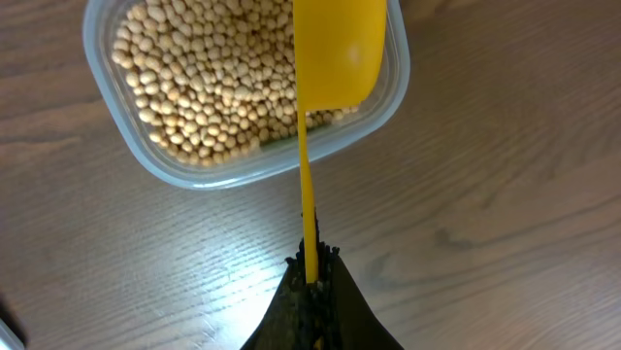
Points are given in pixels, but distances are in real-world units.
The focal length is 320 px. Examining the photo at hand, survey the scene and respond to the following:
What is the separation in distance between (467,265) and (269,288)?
19.3cm

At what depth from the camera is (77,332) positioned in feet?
0.80

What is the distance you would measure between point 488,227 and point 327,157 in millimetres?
178

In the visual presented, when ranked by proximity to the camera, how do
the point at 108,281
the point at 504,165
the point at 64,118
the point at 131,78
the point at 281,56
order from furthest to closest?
1. the point at 504,165
2. the point at 108,281
3. the point at 64,118
4. the point at 281,56
5. the point at 131,78

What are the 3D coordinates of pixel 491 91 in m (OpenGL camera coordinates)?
(0.163, 0.072, -0.276)

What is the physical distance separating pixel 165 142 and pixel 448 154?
230mm

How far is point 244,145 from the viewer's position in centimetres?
19.2

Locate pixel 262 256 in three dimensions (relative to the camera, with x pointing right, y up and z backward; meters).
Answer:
(-0.037, -0.069, -0.262)

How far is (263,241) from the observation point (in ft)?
0.85

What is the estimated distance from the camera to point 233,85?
0.18m

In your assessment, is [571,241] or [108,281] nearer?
[108,281]

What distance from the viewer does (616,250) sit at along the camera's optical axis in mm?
344

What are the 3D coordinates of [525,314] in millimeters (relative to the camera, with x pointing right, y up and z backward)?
(235, -152, -336)

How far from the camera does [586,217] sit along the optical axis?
32.7 cm

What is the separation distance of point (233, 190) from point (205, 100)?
0.09m

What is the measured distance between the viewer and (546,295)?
0.34 meters

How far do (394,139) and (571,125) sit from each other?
0.18m

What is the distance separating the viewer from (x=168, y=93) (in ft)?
0.56

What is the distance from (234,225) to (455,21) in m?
0.24

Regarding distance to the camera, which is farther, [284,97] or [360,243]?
[360,243]

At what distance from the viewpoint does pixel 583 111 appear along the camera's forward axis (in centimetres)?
29.9

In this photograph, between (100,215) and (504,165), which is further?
(504,165)

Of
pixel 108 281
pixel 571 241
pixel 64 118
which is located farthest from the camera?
pixel 571 241
